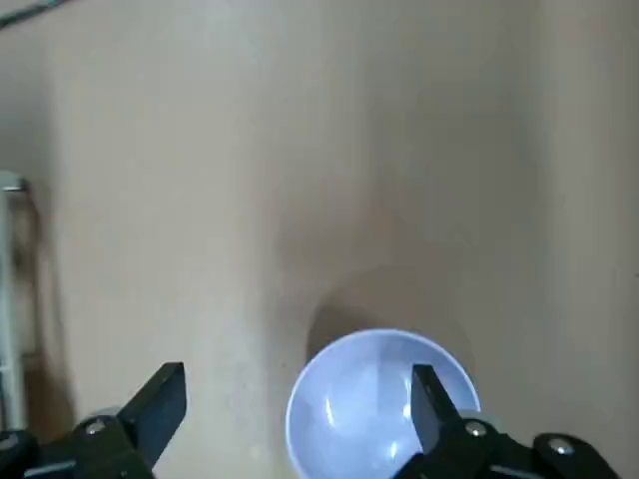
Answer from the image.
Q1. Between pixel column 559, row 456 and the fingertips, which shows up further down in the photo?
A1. Pixel column 559, row 456.

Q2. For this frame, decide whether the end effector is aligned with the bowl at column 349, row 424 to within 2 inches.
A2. No.

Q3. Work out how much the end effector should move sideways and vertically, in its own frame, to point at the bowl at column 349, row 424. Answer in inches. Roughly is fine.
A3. 1 to the right and 4 down

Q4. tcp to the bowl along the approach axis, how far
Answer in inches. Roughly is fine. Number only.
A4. 5

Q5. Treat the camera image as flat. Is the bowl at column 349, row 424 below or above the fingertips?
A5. Below.

